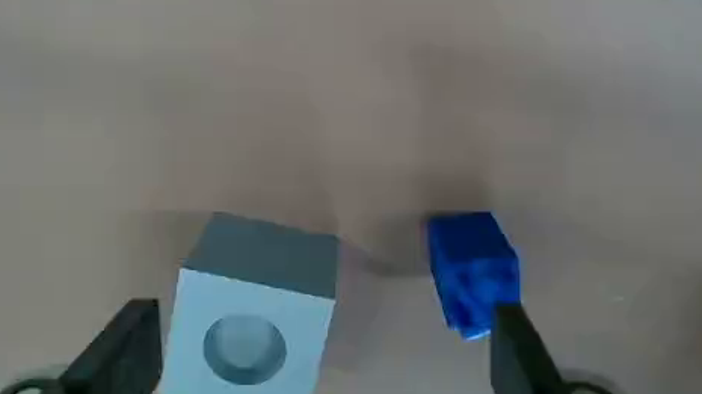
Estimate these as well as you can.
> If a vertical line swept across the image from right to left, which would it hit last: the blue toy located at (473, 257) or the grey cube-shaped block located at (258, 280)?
The grey cube-shaped block.
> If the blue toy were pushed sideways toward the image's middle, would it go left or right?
Left.
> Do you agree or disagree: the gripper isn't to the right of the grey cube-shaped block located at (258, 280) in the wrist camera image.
Disagree.
